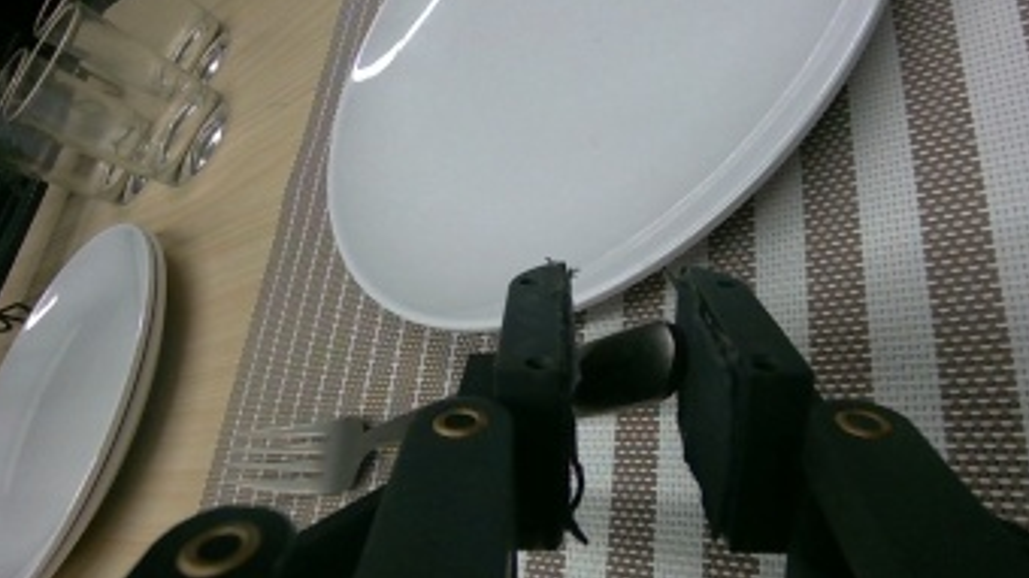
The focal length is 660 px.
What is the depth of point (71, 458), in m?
0.328
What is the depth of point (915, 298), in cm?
12.6
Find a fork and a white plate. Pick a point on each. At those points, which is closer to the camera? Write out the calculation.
Fork: pixel (310, 455), depth: about 21.7 cm
White plate: pixel (606, 55), depth: about 19.6 cm
Compare the depths: 19.6 < 21.7
Closer to the camera: white plate
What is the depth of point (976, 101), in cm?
13.3
